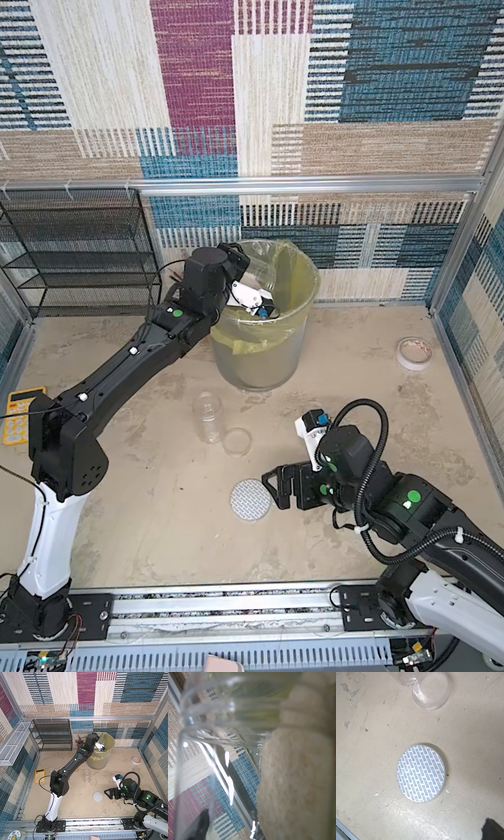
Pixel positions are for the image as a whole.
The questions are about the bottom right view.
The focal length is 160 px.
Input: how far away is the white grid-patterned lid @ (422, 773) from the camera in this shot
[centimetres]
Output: It's 25.4 centimetres away.
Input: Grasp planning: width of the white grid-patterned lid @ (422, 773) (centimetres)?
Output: Somewhere near 8.2 centimetres.
